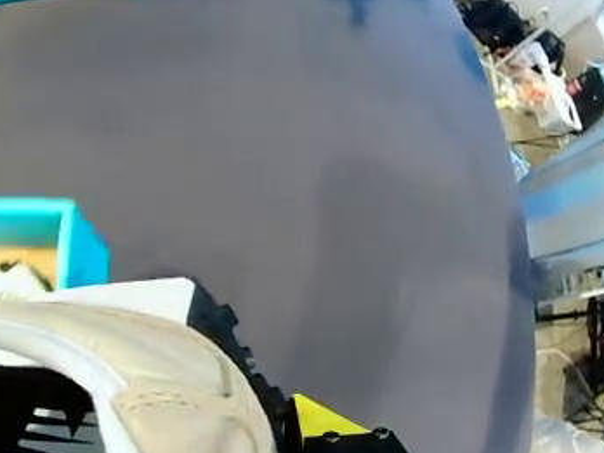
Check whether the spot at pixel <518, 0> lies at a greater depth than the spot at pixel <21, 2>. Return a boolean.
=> true
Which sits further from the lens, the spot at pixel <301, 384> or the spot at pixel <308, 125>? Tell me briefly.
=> The spot at pixel <308, 125> is further away.
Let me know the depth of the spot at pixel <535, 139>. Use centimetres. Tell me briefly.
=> 203.9 cm.
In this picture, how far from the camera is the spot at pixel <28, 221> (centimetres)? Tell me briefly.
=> Close to 22.1 cm.
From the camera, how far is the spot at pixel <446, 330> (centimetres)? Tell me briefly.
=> Estimated at 45.5 cm.
